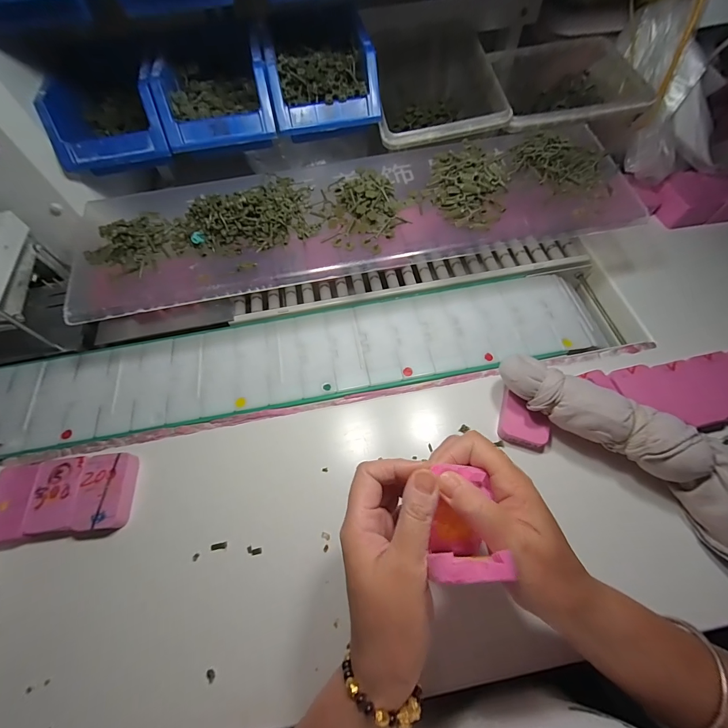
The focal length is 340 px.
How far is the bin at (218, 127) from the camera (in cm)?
41.2
